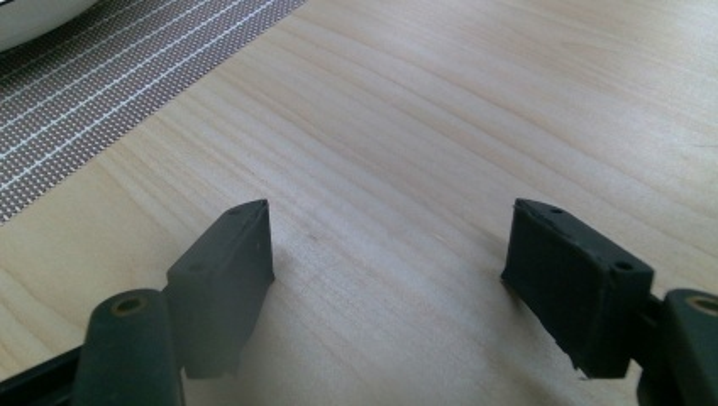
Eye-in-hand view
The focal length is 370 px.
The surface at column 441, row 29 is 0.000 m above the table.
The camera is 0.102 m above the table.
